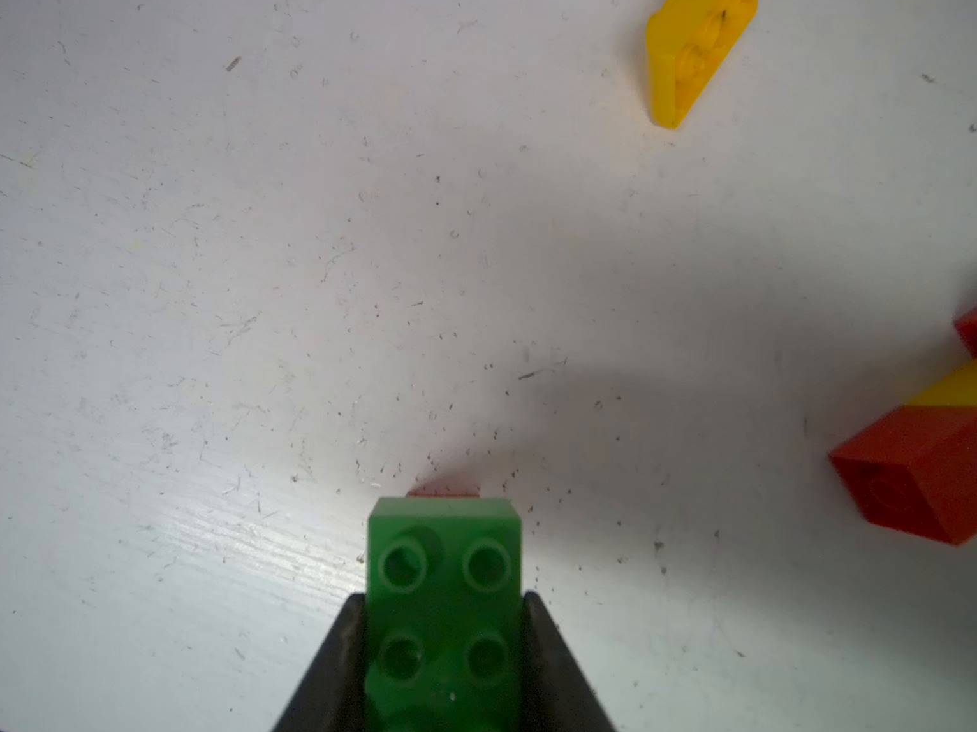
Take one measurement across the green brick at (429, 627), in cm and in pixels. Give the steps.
Real size ≈ 2.9 cm
Endpoints: (367, 627), (519, 629)
Size in the image = sqrt((519 - 367)^2 + (629 - 627)^2) = 152 px
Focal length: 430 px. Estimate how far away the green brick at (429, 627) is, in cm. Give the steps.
Distance = focal length * real size / size in the image = 430 * 2.9 / 152 = 8.2 cm
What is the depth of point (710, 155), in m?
0.19
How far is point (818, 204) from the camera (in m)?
0.19
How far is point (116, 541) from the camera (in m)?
0.18
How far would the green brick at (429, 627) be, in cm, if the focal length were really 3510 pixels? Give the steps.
Distance = focal length * real size / size in the image = 3510 * 2.9 / 152 = 67.0 cm
